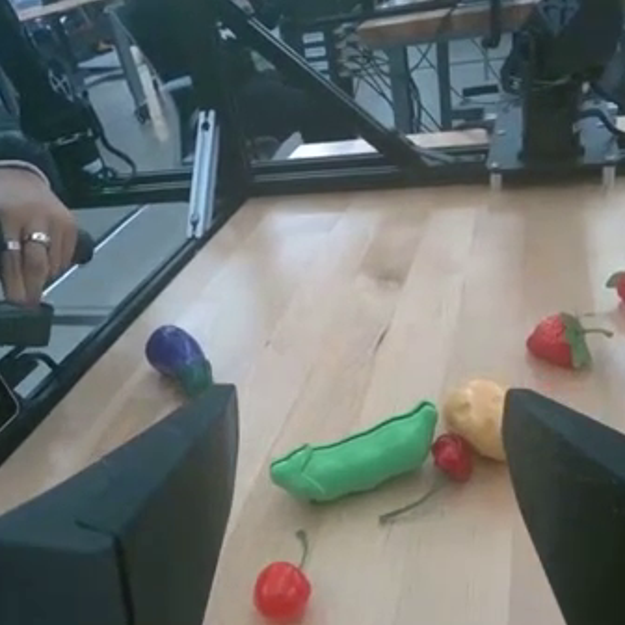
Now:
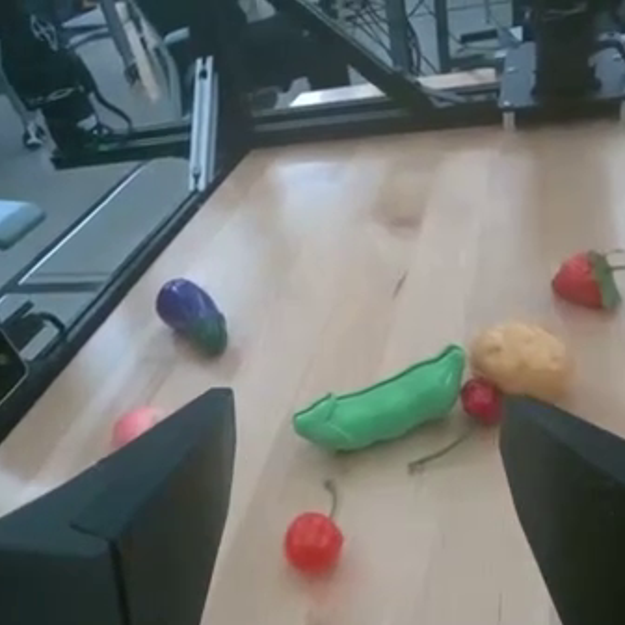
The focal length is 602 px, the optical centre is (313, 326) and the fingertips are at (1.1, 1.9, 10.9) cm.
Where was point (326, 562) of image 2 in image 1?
[294, 610]
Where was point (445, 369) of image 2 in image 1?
[417, 424]
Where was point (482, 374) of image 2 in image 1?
[454, 430]
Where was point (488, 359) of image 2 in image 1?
[458, 416]
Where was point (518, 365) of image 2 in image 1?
[486, 423]
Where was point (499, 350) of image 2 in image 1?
[469, 407]
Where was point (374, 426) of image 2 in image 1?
[347, 478]
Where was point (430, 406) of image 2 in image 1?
[402, 460]
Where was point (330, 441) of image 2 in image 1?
[304, 491]
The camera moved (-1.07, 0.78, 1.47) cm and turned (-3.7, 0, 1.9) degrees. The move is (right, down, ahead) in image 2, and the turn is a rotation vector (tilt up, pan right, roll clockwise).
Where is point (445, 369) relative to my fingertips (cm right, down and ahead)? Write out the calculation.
Same point in image 1: (417, 424)
Lens distortion: small
Corrected for the turn = (417, 424) rotated by (3.7, 0, -1.9) degrees = (419, 381)
Parallax in x = 419 - 445 = -26 px
Pixels from centre = 419 - 313 = 106 px
Depth = (focal length * move right - pixels from centre * move ahead) / parallax = (602 * (-1.07) - 106 * 1.47) / (-26) = (-644.14 - 155.82) / (-26) = -799.96 / (-26) = 30.8 cm
Right of the camera = (x - centre x) * depth / focal length = (445 - 313) * 30.8 / 602 = 6.8 cm
Down from the camera = (y - centre y) * depth / focal length = (369 - 326) * 30.8 / 602 = 2.2 cm
Offset = (right, down, depth) - fingertips = (6.8, 2.2, 30.8) - (1.1, 1.9, 10.9) = (5.7, 0.3, 19.9) cm
If I closed now, would that point be between the fingertips? no
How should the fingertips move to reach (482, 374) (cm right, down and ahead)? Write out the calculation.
Same point in image 1: (454, 430)
Lens distortion: small
Corrected for the turn = (454, 430) rotated by (3.7, 0, -1.9) degrees = (455, 386)
Parallax in x = 455 - 482 = -27 px
Pixels from centre = 455 - 313 = 142 px
Depth = (focal length * move right - pixels from centre * move ahead) / parallax = (602 * (-1.07) - 142 * 1.47) / (-27) = (-644.14 - 208.74) / (-27) = -852.88 / (-27) = 31.6 cm
Right of the camera = (x - centre x) * depth / focal length = (482 - 313) * 31.6 / 602 = 8.9 cm
Down from the camera = (y - centre y) * depth / focal length = (374 - 326) * 31.6 / 602 = 2.5 cm
Offset = (right, down, depth) - fingertips = (8.9, 2.5, 31.6) - (1.1, 1.9, 10.9) = (7.8, 0.6, 20.7) cm
If I closed now, would that point be between the fingertips? no
